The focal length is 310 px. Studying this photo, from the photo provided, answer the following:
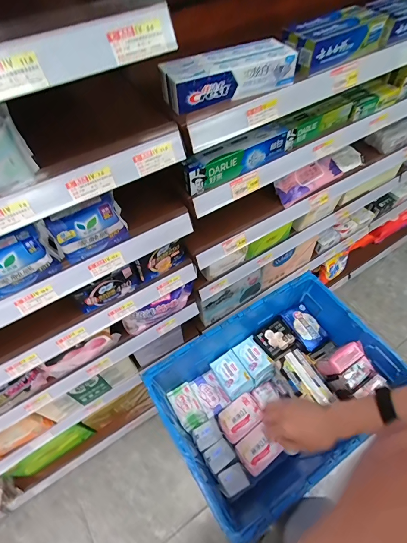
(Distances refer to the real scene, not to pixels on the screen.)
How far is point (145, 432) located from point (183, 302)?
2.701 feet

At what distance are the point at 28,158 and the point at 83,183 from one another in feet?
0.24

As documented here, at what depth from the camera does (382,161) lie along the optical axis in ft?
2.95

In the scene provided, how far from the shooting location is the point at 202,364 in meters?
0.97

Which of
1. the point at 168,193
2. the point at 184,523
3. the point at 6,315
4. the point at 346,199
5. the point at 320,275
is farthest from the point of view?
the point at 320,275

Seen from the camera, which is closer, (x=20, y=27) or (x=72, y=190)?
(x=72, y=190)

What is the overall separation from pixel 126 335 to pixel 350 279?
4.164ft

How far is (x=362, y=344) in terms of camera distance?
2.925ft

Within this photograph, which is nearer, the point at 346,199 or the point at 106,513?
the point at 346,199

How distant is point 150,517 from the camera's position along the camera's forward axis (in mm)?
1215

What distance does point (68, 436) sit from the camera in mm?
1103

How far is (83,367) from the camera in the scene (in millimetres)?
821

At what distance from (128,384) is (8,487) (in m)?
0.58

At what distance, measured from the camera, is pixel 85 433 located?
118.0 cm

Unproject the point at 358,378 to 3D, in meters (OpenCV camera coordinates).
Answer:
(0.421, 0.291, 0.844)

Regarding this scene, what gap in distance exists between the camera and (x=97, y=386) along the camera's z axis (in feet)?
3.17

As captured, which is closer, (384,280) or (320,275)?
(320,275)

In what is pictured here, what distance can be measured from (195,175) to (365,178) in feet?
2.02

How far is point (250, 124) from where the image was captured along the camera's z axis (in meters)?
0.53

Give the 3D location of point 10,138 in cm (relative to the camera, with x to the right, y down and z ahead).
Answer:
(-23.0, -15.8, 36.8)

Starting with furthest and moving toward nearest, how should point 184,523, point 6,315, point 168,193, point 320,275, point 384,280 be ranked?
point 384,280
point 320,275
point 184,523
point 168,193
point 6,315

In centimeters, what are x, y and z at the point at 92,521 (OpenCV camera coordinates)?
(-44.3, 99.9, 124.0)

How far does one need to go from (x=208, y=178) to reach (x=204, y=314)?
0.57 meters
